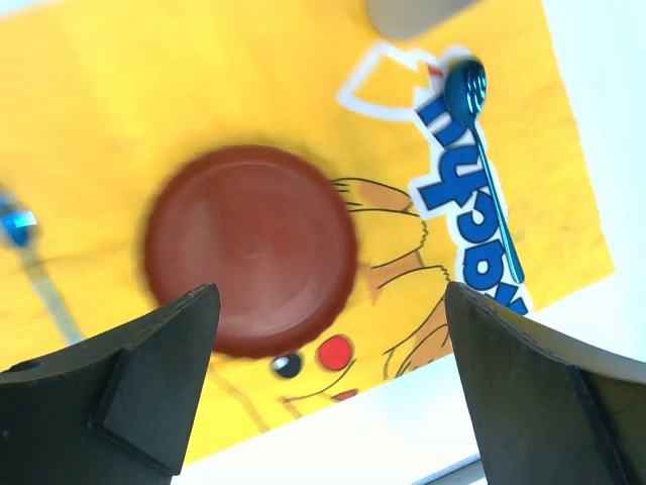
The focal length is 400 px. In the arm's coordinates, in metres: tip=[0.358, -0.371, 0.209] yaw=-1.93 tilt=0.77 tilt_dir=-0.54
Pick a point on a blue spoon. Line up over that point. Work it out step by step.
Blue spoon: at (490, 192)
Where the gripper would land: (294, 240)
Offset right in the image ≈ 0.176 m
Offset up in the image ≈ 0.040 m
Image right, in the arm's axes = (cos(yaw), sin(yaw)) = (cos(-1.93), sin(-1.93)) = (-0.352, -0.936)
Image up, in the arm's axes = (-sin(yaw), cos(yaw)) = (0.936, -0.352)
Move = offset right × image right + offset up × image up = 0.176 × (-0.352, -0.936) + 0.040 × (0.936, -0.352) = (-0.025, -0.179) m
New position = tip + move = (0.358, -0.371) + (-0.025, -0.179) = (0.333, -0.550) m
Distance to move = √((-0.025)² + (-0.179)²) = 0.181 m
Lined up before moving (within 0.02 m)? 0.181 ≥ 0.02, so no
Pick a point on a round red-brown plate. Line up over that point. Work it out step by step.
Round red-brown plate: at (250, 248)
Where the gripper would land: (294, 240)
Offset right in the image ≈ -0.036 m
Offset up in the image ≈ -0.006 m
Image right, in the arm's axes = (cos(yaw), sin(yaw)) = (cos(-1.93), sin(-1.93)) = (-0.352, -0.936)
Image up, in the arm's axes = (-sin(yaw), cos(yaw)) = (0.936, -0.352)
Move = offset right × image right + offset up × image up = -0.036 × (-0.352, -0.936) + (-0.006) × (0.936, -0.352) = (0.007, 0.036) m
New position = tip + move = (0.358, -0.371) + (0.007, 0.036) = (0.365, -0.335) m
Distance to move = √(0.007² + 0.036²) = 0.037 m
Lined up before moving (within 0.02 m)? 0.037 ≥ 0.02, so no
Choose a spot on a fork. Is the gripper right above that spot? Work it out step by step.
Fork: at (18, 222)
Where the gripper would land: (294, 240)
Offset right in the image ≈ -0.214 m
Offset up in the image ≈ 0.018 m
Image right, in the arm's axes = (cos(yaw), sin(yaw)) = (cos(-1.93), sin(-1.93)) = (-0.352, -0.936)
Image up, in the arm's axes = (-sin(yaw), cos(yaw)) = (0.936, -0.352)
Move = offset right × image right + offset up × image up = -0.214 × (-0.352, -0.936) + 0.018 × (0.936, -0.352) = (0.092, 0.194) m
New position = tip + move = (0.358, -0.371) + (0.092, 0.194) = (0.450, -0.177) m
Distance to move = √(0.092² + 0.194²) = 0.215 m
Lined up (within 0.02 m)? 0.215 ≥ 0.02, so no
